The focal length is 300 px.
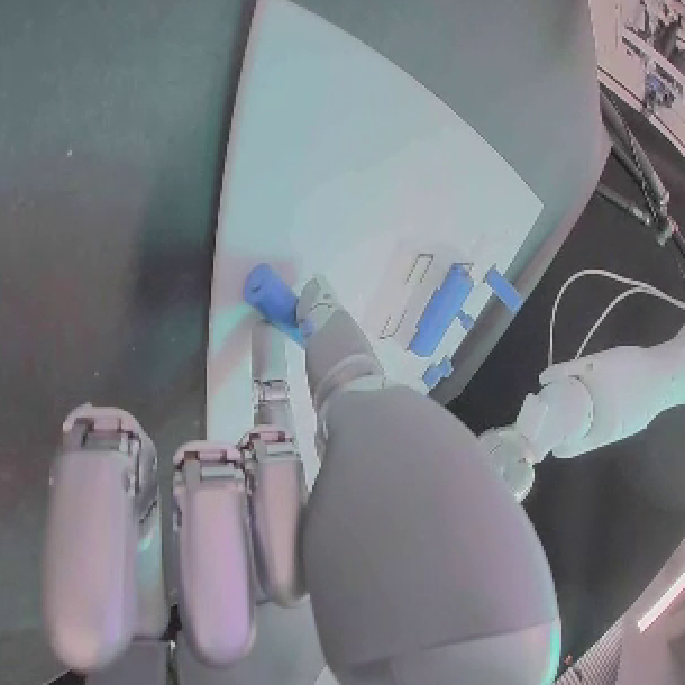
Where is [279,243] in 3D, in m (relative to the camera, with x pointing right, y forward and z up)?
(-0.025, 0.119, 0.032)

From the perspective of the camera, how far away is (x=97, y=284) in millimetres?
77

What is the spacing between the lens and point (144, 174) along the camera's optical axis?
0.237 feet

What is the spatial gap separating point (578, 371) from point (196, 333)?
1.576ft

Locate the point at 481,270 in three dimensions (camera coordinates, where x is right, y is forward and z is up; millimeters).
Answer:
(144, 297, 64)

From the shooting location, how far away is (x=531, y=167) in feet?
0.806

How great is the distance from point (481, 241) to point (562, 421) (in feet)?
0.829

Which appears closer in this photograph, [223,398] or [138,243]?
[138,243]

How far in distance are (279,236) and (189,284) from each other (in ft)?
0.123

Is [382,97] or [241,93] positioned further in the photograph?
[382,97]

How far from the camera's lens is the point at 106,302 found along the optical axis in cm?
8.2

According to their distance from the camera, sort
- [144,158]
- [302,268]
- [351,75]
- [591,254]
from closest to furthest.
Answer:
1. [144,158]
2. [351,75]
3. [302,268]
4. [591,254]

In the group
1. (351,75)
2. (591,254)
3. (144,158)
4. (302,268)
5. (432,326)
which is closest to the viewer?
(144,158)

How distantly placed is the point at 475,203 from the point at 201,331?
0.198m

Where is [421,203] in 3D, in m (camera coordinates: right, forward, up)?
(0.045, 0.166, 0.065)

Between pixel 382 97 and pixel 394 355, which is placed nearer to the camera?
pixel 382 97

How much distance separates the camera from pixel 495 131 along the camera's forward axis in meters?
0.175

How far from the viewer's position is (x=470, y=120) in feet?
0.501

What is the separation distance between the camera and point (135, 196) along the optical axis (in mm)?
73

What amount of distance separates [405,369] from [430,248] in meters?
0.133

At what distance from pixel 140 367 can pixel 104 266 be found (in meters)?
0.041

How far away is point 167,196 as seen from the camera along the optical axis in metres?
0.081

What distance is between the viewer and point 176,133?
0.239 feet
